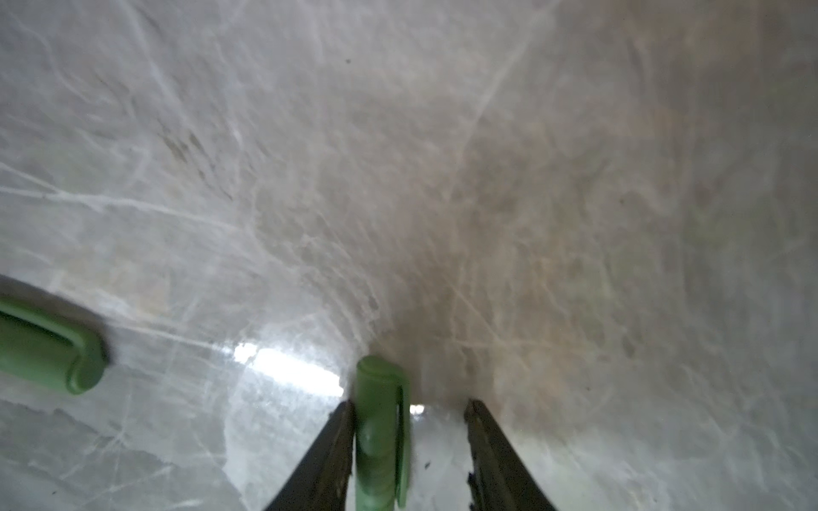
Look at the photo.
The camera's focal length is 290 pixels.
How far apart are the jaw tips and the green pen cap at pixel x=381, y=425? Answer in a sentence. The green pen cap at pixel x=381, y=425 is 0.010 metres away.
